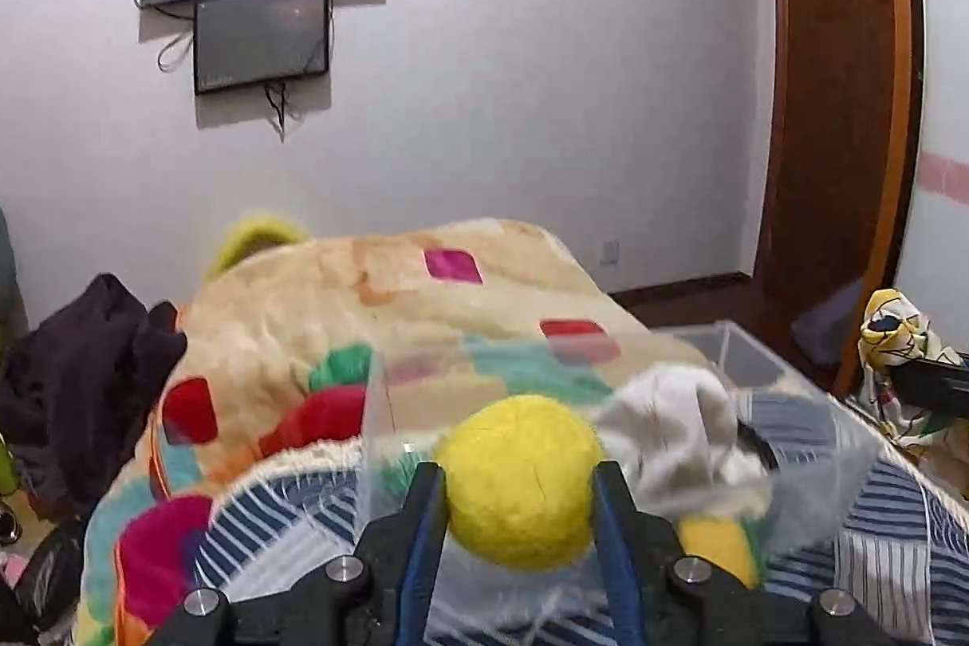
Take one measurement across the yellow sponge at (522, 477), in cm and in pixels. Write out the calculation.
Actual span ≈ 4.6 cm
Edge pixels: (504, 399), (544, 569)
Span in the image = √((544 - 504)² + (569 - 399)²) = 175 px
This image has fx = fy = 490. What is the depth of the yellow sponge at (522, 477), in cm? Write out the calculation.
Depth = focal length · actual span / span in the image = 490 · 4.6 / 175 = 12.9 cm
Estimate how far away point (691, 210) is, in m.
2.001
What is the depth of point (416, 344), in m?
0.568
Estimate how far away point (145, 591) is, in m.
0.305
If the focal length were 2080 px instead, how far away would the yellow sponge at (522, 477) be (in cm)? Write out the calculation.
Depth = focal length · actual span / span in the image = 2080 · 4.6 / 175 = 54.7 cm
